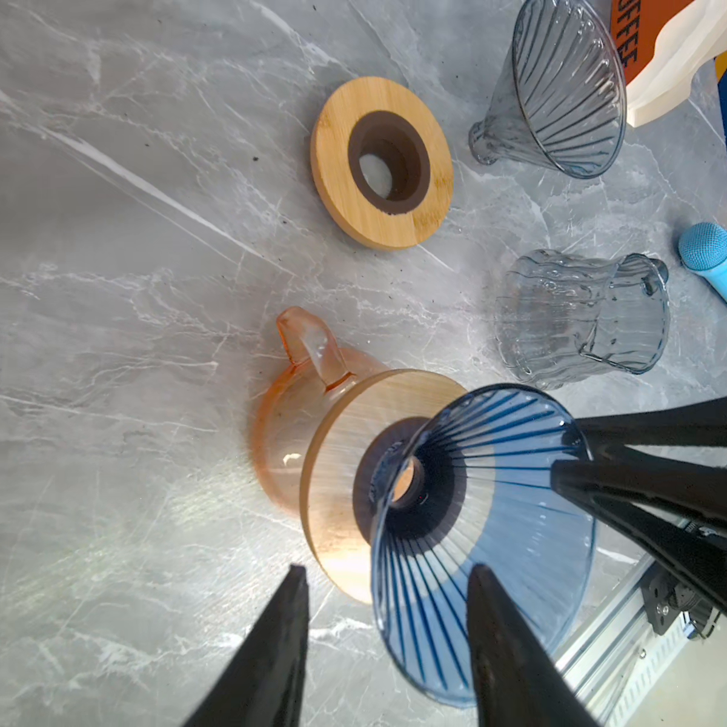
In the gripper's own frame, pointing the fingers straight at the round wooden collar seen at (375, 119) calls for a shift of 0.6 cm left and 9.7 cm up.
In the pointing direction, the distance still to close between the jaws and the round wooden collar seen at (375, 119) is 22.9 cm.
